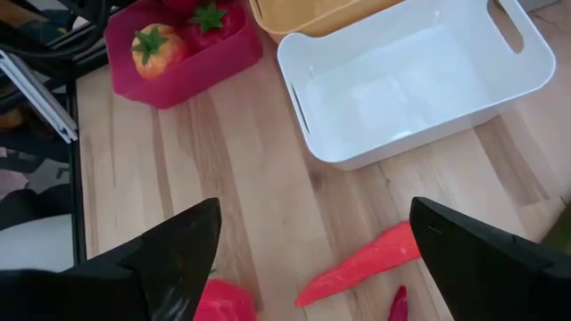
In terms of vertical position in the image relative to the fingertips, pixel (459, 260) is further down.
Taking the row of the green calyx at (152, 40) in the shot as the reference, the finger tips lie below it.
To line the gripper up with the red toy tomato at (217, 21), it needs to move 0.09 m left.
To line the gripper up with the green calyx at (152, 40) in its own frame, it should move 0.18 m left and 0.07 m up.
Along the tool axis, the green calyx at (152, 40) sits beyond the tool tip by 0.29 m.
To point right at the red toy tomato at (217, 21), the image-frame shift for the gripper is up.
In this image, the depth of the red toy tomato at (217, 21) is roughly 0.33 m.
